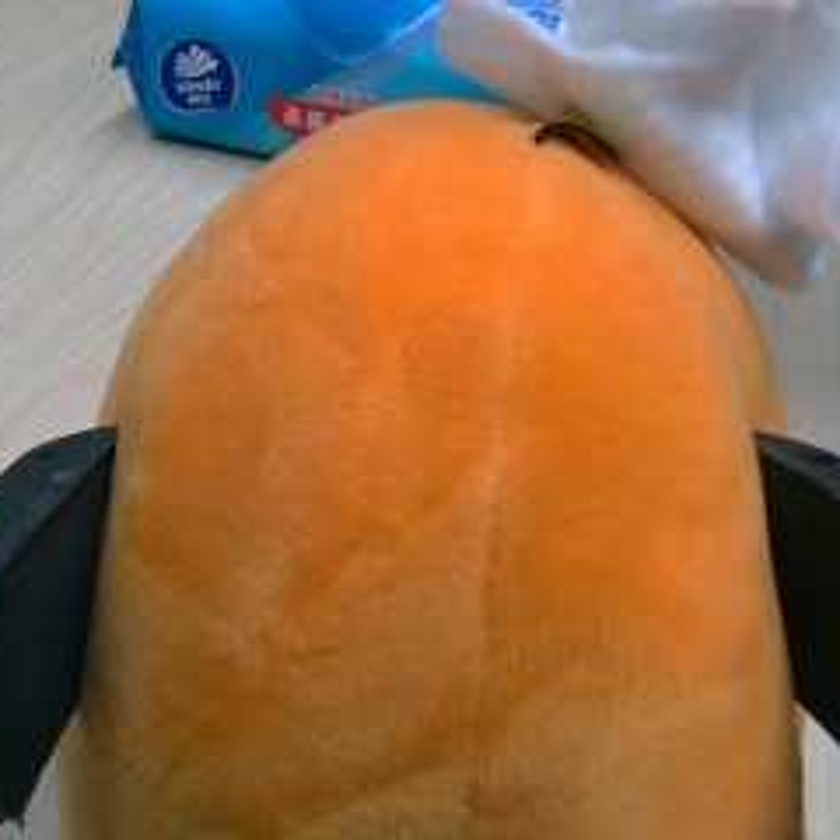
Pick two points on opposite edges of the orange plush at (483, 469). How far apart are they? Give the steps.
Physical size ≈ 6.7 cm
Edge pixels: (115, 467), (752, 472)
Size in the image = √((752 - 115)² + (472 - 467)²) = 637 px
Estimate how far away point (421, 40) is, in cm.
26.9
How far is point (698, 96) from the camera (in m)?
0.102
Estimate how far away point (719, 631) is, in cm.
6.6
